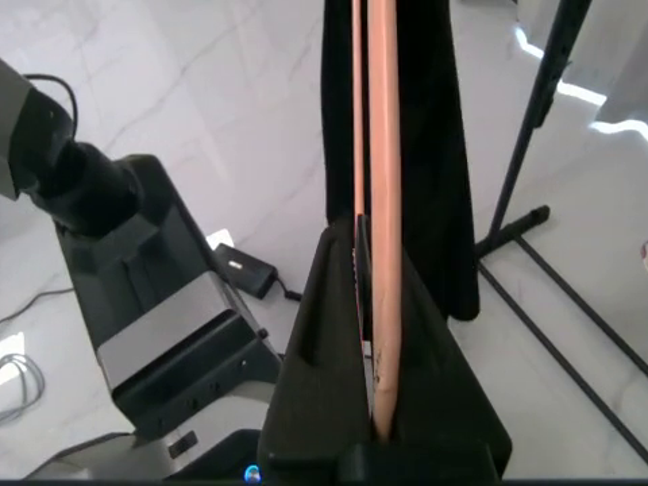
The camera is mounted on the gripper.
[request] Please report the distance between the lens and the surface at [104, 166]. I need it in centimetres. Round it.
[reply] The surface at [104, 166] sits about 45 cm away.
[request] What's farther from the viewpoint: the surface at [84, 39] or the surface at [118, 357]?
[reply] That would be the surface at [84, 39].
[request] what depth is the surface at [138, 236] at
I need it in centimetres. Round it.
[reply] About 47 cm.
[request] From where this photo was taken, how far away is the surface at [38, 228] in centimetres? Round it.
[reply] Maybe 144 cm.
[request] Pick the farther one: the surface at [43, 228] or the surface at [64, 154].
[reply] The surface at [43, 228] lies farther out.
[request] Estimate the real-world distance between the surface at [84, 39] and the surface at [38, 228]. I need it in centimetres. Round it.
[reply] The distance is about 105 cm.
